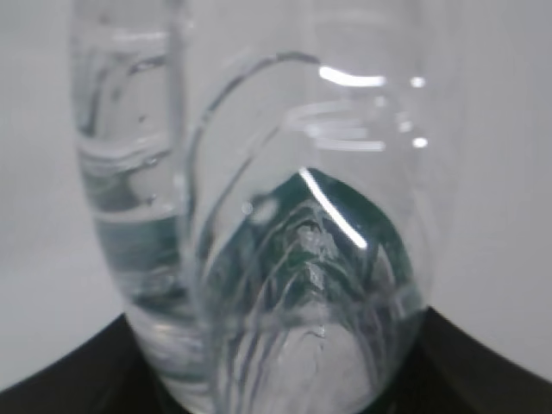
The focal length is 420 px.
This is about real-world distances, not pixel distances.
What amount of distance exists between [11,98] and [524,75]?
35.2 cm

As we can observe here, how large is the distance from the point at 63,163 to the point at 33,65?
7.6 centimetres

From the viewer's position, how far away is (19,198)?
0.973 feet

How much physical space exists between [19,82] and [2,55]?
0.020m

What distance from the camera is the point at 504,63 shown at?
30.6 centimetres

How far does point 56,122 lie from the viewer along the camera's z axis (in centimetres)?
32.1

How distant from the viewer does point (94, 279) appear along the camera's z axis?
35.2cm

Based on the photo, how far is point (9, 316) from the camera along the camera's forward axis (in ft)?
0.963

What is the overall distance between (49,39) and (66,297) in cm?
20.1

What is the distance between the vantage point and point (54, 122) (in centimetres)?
31.9

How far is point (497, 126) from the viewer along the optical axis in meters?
0.305

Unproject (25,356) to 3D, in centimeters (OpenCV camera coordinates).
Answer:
(-18.2, 11.9, 30.8)

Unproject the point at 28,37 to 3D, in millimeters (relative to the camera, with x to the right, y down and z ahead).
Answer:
(-172, -106, 294)

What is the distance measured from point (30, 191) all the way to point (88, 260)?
3.07 inches

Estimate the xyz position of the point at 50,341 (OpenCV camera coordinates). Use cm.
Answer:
(-17.7, 11.7, 33.2)

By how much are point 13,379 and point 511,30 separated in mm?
430

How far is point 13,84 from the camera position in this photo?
28.4 centimetres

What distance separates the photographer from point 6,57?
278mm
